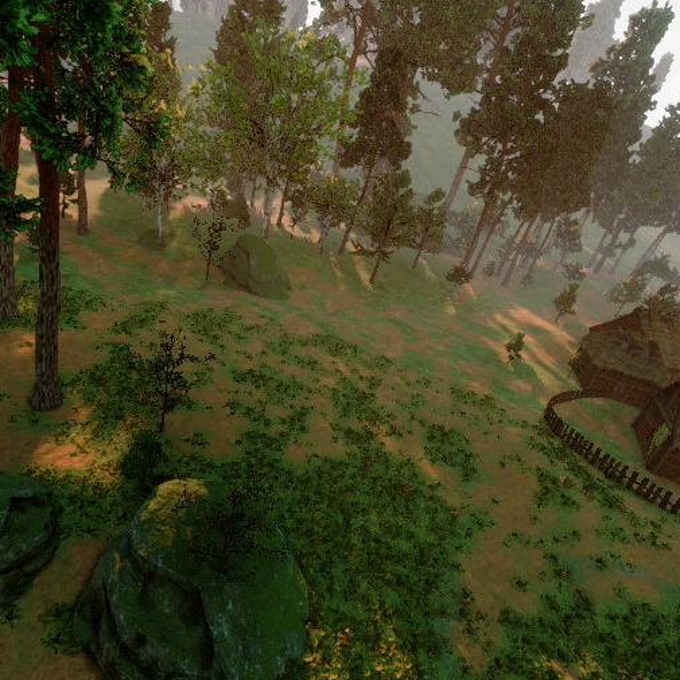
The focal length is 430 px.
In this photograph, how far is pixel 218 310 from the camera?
38.1 metres

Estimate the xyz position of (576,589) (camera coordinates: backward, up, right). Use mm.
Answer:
(-19983, -11550, 10908)

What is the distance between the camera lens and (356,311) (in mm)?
49404

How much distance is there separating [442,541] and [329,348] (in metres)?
20.0

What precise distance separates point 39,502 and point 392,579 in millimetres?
14682

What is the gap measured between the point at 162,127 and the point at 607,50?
96239 millimetres

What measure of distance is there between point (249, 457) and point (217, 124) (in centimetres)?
6306

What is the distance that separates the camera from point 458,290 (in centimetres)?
6566

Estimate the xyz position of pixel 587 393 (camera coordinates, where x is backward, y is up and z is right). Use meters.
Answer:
(-43.28, -5.40, 24.24)

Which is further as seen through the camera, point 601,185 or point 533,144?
point 601,185

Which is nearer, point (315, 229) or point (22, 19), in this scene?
point (22, 19)

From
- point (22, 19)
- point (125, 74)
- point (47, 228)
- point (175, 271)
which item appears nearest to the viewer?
point (22, 19)

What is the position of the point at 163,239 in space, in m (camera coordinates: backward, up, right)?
(-47.54, 11.14, -19.70)

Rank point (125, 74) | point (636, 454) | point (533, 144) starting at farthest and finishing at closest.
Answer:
point (533, 144) > point (636, 454) > point (125, 74)

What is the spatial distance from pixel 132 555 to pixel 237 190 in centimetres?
6471

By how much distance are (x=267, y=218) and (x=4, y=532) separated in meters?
41.4

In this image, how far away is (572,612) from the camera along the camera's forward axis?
1881 cm

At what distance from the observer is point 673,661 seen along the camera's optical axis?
59.1 feet

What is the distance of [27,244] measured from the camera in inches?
1520

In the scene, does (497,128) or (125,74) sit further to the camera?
(497,128)

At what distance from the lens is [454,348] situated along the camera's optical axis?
47146 mm

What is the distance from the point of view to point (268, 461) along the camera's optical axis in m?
22.3

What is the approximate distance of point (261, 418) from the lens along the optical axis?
25499mm
